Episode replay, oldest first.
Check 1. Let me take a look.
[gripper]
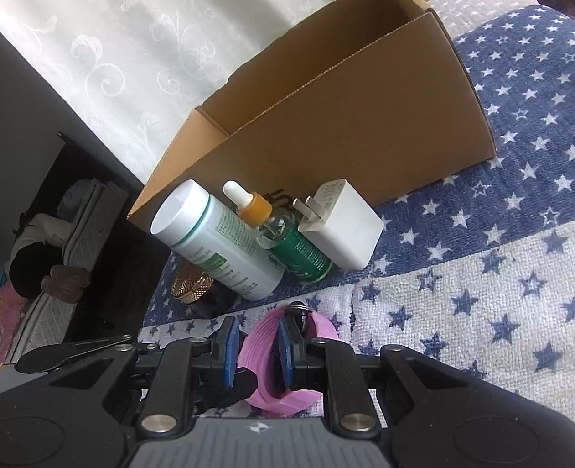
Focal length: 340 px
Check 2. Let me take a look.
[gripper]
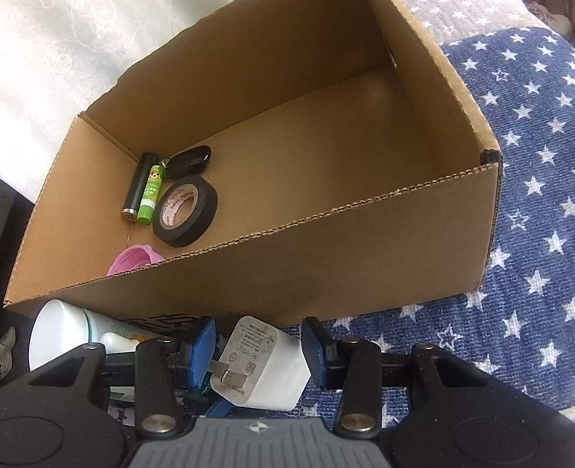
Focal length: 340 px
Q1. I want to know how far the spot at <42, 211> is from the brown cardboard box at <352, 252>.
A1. 268 millimetres

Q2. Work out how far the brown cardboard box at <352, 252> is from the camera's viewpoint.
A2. 114 millimetres

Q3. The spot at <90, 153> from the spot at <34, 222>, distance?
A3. 103 millimetres

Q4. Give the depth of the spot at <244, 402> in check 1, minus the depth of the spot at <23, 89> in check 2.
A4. -139 millimetres

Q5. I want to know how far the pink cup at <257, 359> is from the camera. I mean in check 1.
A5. 215 millimetres

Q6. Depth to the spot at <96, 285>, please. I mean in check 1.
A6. 1889 millimetres

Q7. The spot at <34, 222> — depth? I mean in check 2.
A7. 232 millimetres

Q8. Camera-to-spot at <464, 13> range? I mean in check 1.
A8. 333 millimetres

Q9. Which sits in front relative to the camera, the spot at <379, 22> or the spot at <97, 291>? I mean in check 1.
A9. the spot at <379, 22>

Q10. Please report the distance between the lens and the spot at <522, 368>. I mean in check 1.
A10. 121 millimetres

